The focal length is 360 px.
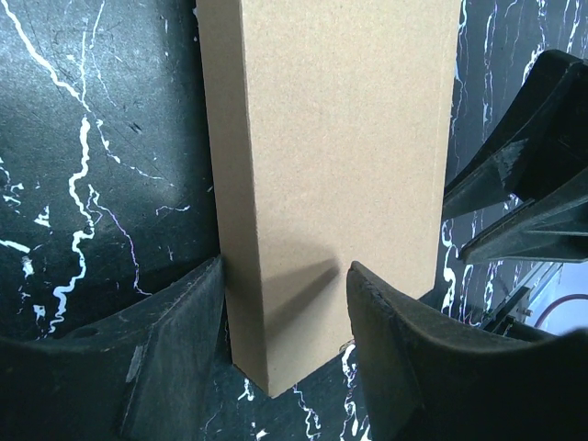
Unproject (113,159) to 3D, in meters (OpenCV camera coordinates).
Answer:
(-0.056, -0.020, 0.116)

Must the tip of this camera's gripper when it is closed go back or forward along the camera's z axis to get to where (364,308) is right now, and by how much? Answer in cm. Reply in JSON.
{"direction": "back", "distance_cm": 3.7}

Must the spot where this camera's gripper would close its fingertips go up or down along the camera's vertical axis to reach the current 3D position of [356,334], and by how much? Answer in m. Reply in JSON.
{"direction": "down", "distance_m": 0.019}

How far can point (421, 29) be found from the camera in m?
0.156

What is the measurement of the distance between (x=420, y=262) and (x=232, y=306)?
11.3 centimetres

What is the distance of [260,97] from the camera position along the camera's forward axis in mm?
111

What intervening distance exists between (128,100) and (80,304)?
6.9 centimetres

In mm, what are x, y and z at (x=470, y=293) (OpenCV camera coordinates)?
(188, 73, 367)

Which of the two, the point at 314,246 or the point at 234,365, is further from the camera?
the point at 234,365

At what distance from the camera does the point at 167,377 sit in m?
0.083

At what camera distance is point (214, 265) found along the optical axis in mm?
135

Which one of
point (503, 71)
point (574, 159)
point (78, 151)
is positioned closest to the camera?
point (78, 151)

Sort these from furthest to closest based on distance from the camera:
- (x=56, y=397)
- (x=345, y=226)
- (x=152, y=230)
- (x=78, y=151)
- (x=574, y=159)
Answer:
(x=574, y=159), (x=345, y=226), (x=152, y=230), (x=78, y=151), (x=56, y=397)

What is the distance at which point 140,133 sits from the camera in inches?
4.70

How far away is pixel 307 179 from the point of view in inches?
5.15

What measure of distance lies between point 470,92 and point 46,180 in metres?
0.283

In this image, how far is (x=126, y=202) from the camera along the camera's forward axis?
12.1 centimetres

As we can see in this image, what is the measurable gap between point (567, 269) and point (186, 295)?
0.756m

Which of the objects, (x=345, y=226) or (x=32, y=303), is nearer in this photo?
(x=32, y=303)

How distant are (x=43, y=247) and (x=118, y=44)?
66mm

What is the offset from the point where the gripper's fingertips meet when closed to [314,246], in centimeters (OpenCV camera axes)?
(1.2, -1.0, -0.8)

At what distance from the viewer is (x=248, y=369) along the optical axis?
0.488 feet

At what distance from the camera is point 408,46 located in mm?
153

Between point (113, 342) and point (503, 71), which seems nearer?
point (113, 342)

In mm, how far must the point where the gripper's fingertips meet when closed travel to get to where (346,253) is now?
29

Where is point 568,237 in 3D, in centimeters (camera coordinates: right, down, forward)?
(18.0, 0.9, 22.7)

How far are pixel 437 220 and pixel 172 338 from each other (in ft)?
0.553
